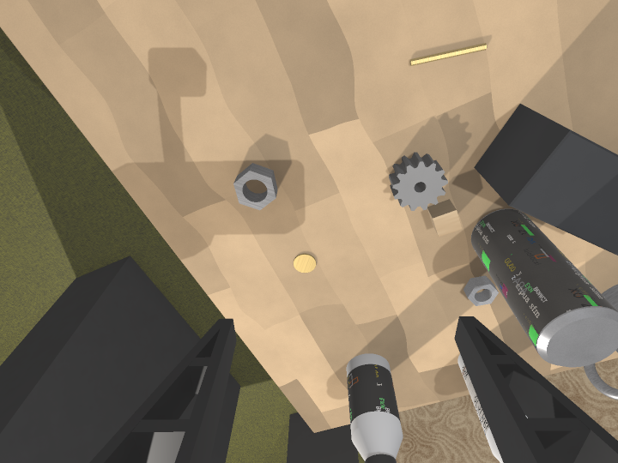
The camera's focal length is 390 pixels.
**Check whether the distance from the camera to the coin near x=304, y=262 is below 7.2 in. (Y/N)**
N

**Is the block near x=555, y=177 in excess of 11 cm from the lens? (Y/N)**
Y

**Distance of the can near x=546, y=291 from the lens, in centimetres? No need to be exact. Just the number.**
25

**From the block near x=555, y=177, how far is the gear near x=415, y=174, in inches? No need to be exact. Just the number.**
4

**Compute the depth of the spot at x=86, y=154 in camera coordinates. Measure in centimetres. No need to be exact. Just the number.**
121

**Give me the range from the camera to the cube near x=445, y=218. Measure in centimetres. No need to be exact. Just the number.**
33

